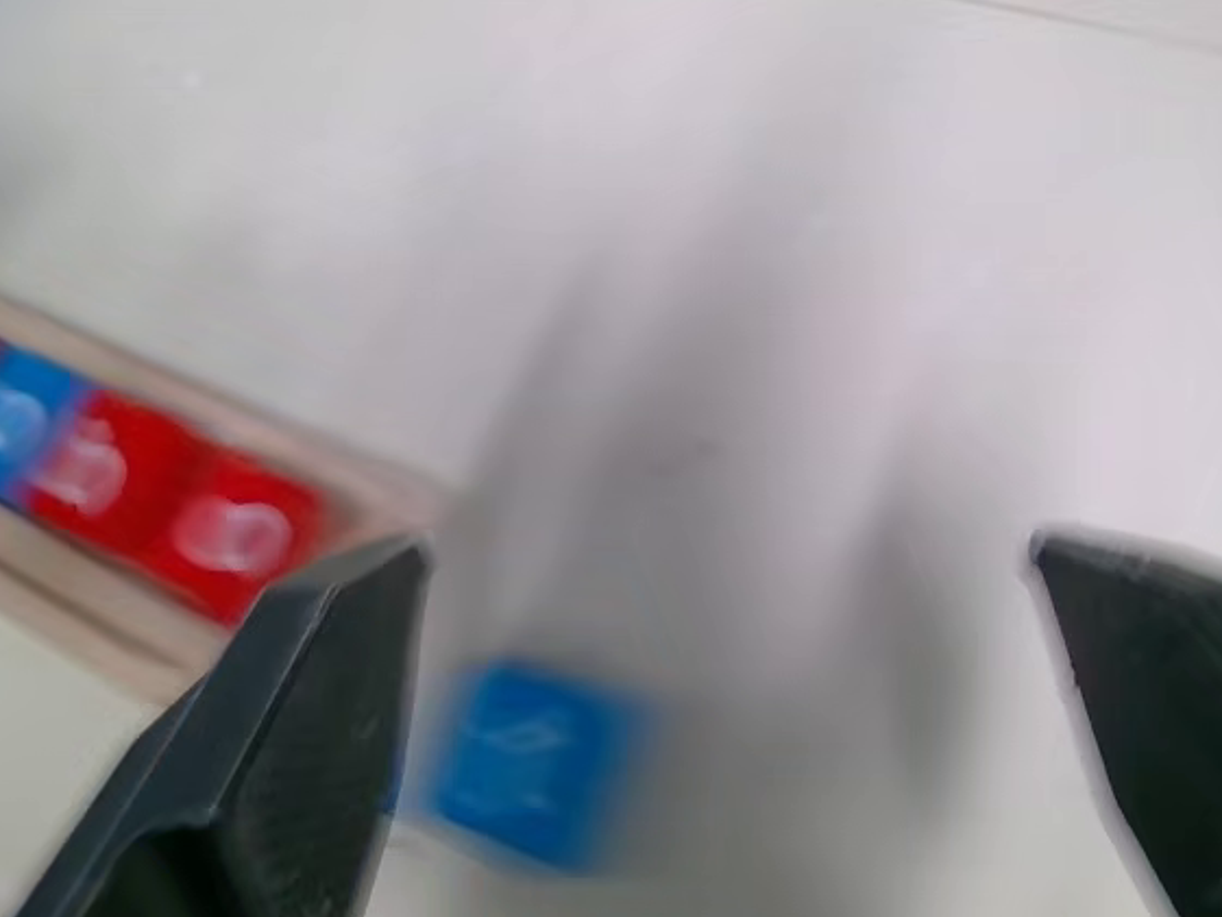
Question: Width of the blue block near (530, 765) please. (Unit: centimeters) Return JSON.
Answer: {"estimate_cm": 3.1}

Question: distance camera the blue block near (530, 765)
(Unit: centimeters) Return JSON.
Answer: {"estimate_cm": 14.1}

